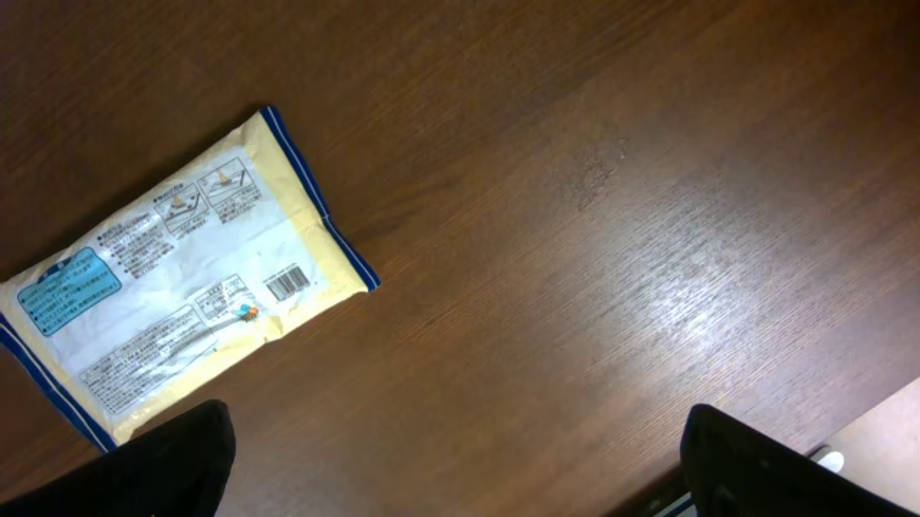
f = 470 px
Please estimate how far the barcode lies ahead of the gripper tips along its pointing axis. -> around 202 mm
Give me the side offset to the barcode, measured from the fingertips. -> 112 mm to the left
